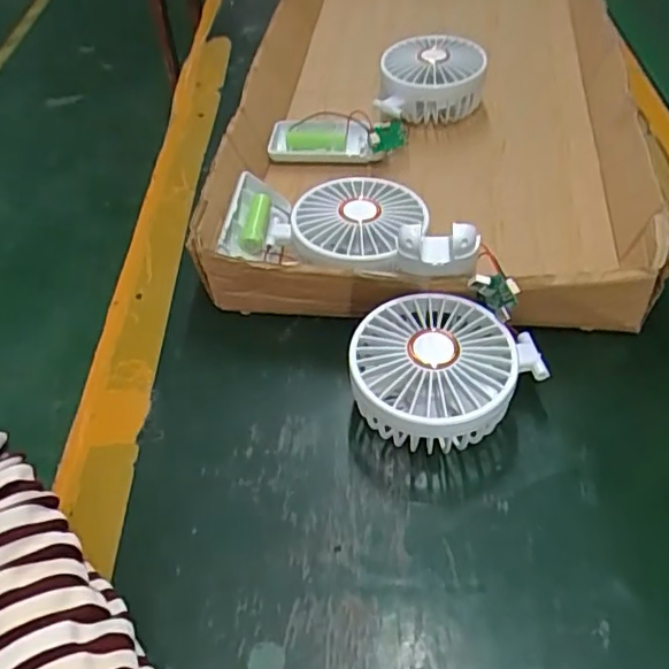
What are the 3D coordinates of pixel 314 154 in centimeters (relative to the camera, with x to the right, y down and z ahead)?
(-1.6, -14.4, 52.4)

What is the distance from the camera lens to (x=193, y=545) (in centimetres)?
32.7

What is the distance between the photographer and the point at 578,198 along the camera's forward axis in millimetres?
492

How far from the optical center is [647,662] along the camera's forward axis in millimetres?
278

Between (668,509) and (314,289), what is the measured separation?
0.730ft

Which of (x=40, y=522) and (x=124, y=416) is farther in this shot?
(x=124, y=416)

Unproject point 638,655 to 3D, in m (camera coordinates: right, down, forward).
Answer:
(0.130, 0.137, 0.280)

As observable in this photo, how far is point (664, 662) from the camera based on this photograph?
278mm

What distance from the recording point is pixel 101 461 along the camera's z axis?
362 mm

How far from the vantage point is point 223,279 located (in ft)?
1.33

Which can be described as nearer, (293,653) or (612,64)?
(293,653)

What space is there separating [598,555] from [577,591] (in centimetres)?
2.2

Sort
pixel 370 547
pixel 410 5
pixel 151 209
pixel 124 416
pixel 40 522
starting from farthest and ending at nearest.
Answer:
pixel 410 5
pixel 151 209
pixel 124 416
pixel 370 547
pixel 40 522

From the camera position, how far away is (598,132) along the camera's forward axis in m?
0.51

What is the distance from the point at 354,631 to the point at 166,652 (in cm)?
8.5

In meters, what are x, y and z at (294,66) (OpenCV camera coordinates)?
(-0.037, -0.248, 0.607)

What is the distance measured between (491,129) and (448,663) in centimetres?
42.8

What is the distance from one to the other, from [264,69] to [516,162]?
225 millimetres

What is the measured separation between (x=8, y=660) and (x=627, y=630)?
250mm

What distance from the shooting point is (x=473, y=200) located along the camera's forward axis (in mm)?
485

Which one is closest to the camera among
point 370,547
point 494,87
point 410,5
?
point 370,547

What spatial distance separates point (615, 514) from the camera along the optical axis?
32.3 centimetres

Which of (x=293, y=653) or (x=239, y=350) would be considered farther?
(x=239, y=350)
